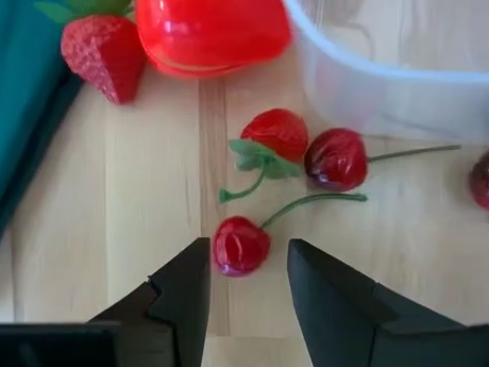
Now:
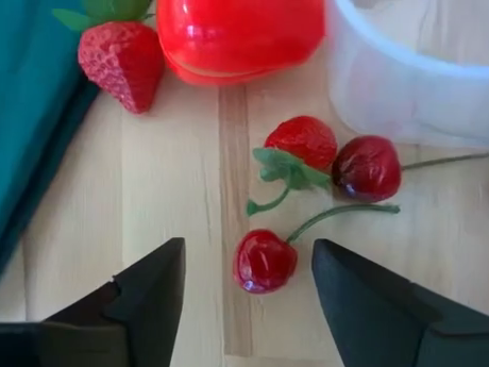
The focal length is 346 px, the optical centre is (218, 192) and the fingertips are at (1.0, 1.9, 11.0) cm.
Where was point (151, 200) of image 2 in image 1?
[133, 189]
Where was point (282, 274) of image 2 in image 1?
[255, 258]
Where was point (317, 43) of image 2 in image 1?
[287, 41]
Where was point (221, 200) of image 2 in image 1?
[200, 188]
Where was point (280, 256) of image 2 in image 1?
[254, 241]
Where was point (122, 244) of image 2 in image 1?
[106, 231]
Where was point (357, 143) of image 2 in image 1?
[327, 135]
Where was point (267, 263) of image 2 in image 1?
[242, 248]
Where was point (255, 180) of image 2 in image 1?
[232, 169]
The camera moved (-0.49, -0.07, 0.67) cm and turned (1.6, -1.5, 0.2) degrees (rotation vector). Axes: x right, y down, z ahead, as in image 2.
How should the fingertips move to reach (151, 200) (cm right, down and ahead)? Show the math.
Same point in image 1: (133, 189)
Lens distortion: small
With the camera's turn undone = (133, 189) rotated by (-1.6, 1.5, -0.2) degrees = (143, 199)
Shift in x = 143 - 151 = -8 px, too small to triangulate
Depth ≈ 14.7 cm
Right of the camera = (x - centre x) × depth / focal length = (151 - 218) × 14.7 / 346 = -2.8 cm
Down from the camera = (y - centre y) × depth / focal length = (200 - 192) × 14.7 / 346 = 0.3 cm
From the fingertips = (right, down, depth) - fingertips = (-2.8, 0.3, 14.7) - (1.0, 1.9, 11.0) = (-3.8, -1.6, 3.7) cm
Between the fingers? no
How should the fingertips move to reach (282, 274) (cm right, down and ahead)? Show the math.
Same point in image 1: (255, 258)
Lens distortion: small
With the camera's turn undone = (255, 258) rotated by (-1.6, 1.5, -0.2) degrees = (265, 268)
Shift in x = 265 - 282 = -17 px
Pixels from centre = 265 - 218 = 47 px
Depth = (focal length × move right - pixels from centre × move ahead) / shift = (346 × (-0.49) - 47 × 0.67) / (-17) = (-169.54 - 31.49) / (-17) = -201.03 / (-17) = 11.8 cm
Right of the camera = (x - centre x) × depth / focal length = (282 - 218) × 11.8 / 346 = 2.2 cm
Down from the camera = (y - centre y) × depth / focal length = (274 - 192) × 11.8 / 346 = 2.8 cm
From the fingertips = (right, down, depth) - fingertips = (2.2, 2.8, 11.8) - (1.0, 1.9, 11.0) = (1.2, 0.9, 0.8) cm
Between the fingers? maybe
